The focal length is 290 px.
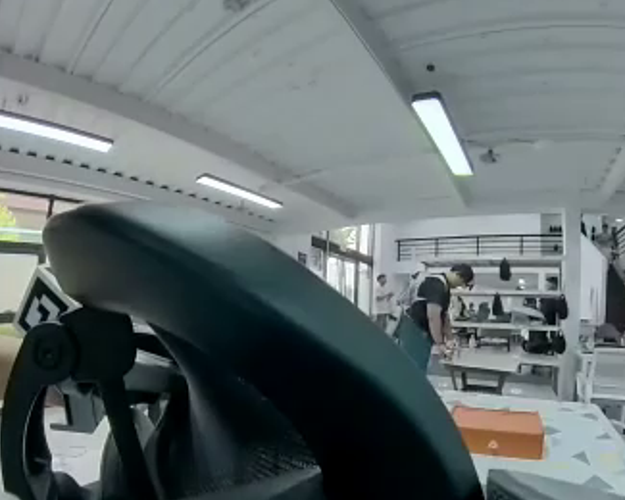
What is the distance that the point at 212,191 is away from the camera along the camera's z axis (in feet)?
16.260

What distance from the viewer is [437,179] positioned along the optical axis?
3.694 m

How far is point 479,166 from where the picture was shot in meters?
3.139

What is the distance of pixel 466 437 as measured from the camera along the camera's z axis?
0.526 metres

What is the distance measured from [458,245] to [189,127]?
13.841ft

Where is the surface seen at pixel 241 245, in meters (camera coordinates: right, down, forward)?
(-0.019, -0.002, 0.081)

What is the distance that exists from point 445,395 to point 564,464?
653 millimetres

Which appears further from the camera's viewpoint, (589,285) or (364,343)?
(589,285)

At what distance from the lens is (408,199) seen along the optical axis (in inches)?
177.41

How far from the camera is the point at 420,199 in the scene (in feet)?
14.430

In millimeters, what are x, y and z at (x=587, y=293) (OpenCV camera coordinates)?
(4579, 456, 3466)

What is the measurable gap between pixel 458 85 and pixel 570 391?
11.381 feet

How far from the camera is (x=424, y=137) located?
2.872m

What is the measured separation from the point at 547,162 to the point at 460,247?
2273 millimetres

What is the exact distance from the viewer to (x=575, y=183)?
280.9cm

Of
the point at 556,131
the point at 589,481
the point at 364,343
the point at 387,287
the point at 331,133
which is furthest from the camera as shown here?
the point at 387,287

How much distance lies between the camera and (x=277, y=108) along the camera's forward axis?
2.784 m

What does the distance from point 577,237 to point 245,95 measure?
3.989m

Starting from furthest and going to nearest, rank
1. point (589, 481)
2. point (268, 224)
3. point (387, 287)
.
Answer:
point (268, 224)
point (387, 287)
point (589, 481)

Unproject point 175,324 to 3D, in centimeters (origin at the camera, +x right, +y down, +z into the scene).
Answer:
(-4.1, 2.0, 8.6)

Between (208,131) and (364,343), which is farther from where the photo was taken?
(208,131)

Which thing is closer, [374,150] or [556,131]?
[556,131]

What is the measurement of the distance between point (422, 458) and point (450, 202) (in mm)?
4581
